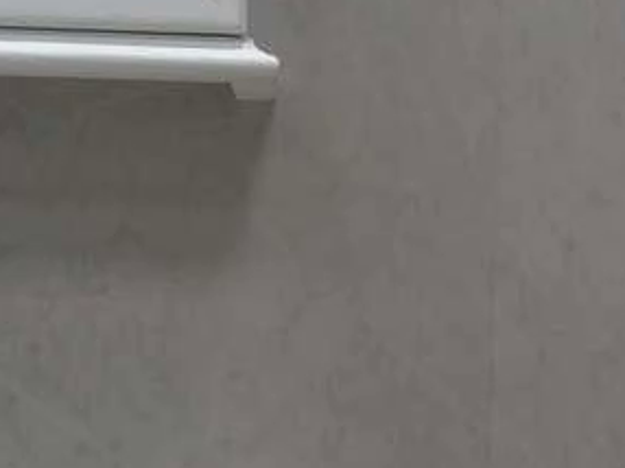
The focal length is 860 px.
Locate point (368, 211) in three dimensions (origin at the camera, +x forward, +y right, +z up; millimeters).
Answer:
(632, 42, 16)

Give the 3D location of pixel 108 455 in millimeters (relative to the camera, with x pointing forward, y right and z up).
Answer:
(630, -151, -165)

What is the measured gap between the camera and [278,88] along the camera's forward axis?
62.7 centimetres

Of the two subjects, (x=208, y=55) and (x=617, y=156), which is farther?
(x=617, y=156)

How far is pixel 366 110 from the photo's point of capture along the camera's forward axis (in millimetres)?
630

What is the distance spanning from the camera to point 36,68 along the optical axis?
51.8cm

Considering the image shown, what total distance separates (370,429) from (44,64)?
337mm

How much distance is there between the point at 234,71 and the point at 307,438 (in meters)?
0.28

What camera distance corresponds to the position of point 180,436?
2.074 feet

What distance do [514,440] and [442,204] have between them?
0.19m

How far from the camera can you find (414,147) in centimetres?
63.2

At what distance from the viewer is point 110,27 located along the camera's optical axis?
514 millimetres

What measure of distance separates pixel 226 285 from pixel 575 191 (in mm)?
273

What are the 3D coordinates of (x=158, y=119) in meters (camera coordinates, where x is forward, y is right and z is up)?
(0.624, -0.107, 0.079)

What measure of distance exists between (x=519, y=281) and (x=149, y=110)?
297 millimetres

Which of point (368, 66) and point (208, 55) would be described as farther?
point (368, 66)

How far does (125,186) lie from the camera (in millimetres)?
624

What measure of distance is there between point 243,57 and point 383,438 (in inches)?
11.89

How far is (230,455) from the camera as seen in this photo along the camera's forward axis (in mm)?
635

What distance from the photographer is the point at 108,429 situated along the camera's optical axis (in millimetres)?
630
